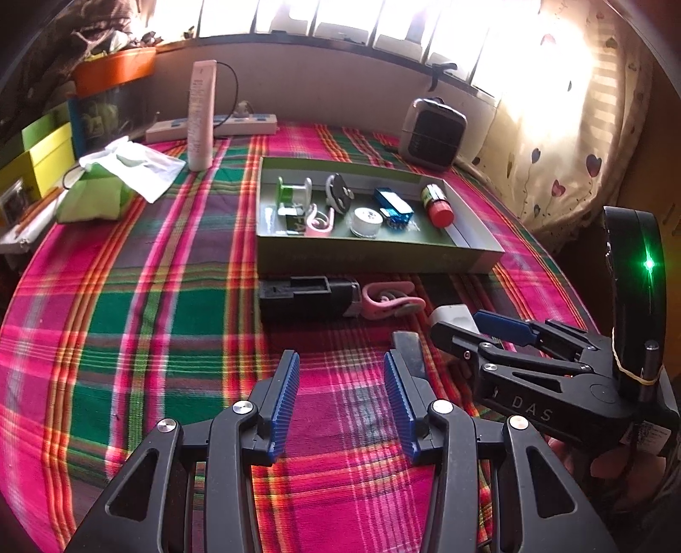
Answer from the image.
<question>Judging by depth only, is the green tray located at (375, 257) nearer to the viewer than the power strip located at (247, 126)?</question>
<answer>yes</answer>
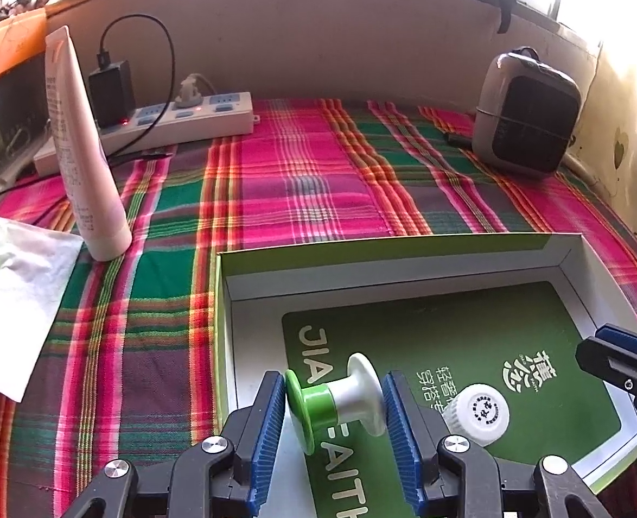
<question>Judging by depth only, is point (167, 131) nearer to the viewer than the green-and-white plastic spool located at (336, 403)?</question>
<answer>no</answer>
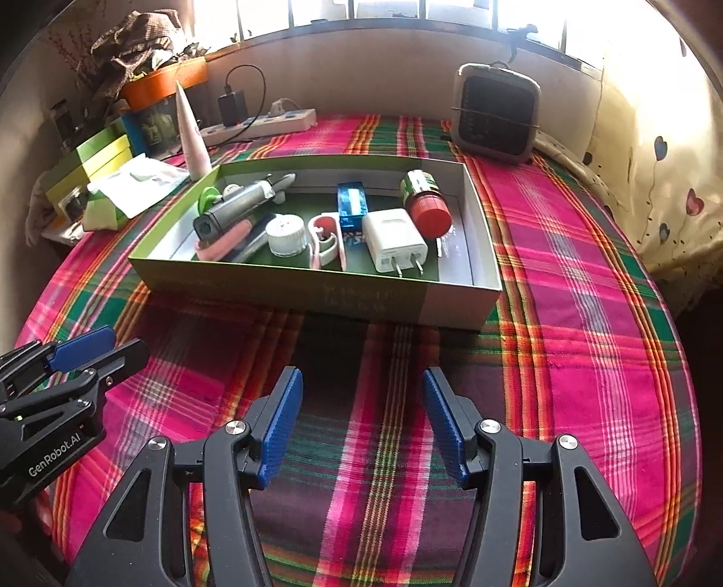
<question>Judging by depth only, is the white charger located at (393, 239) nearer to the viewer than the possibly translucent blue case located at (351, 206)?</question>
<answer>yes</answer>
